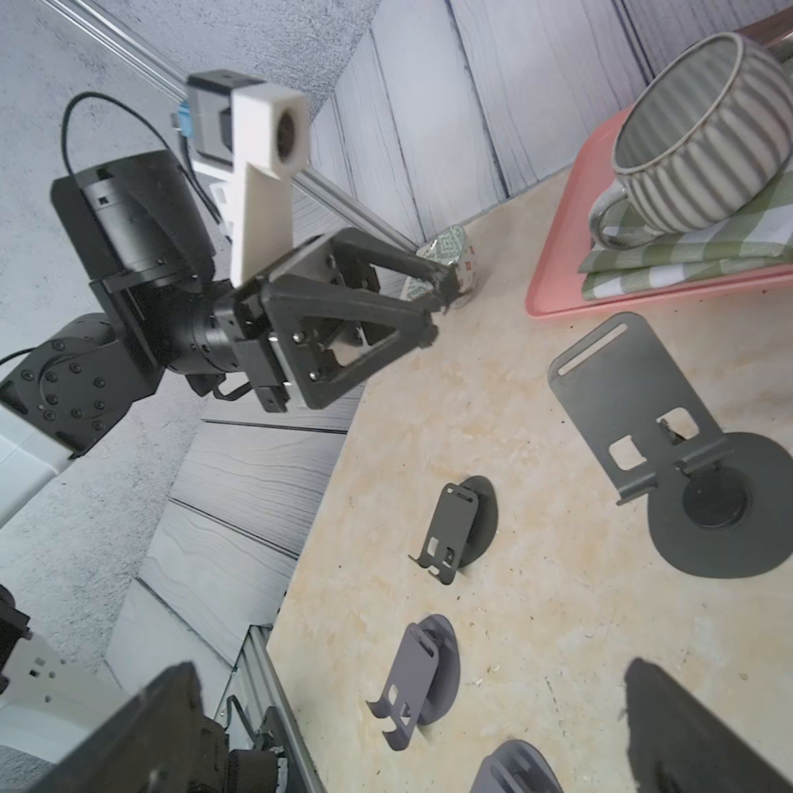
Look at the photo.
side shift to align with the patterned bowl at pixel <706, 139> (inches; count right as positive): 6.6
lateral and vertical TCP move to the grey stand at pixel <419, 689> (inches; count right and up as positive): 0.1, -10.7
depth to the patterned bowl (inches): 10.2
the grey stand at pixel <419, 689> approach depth from the jaw tips (inches): 7.2
Own-frame vertical fingertip shift toward the patterned bowl: up
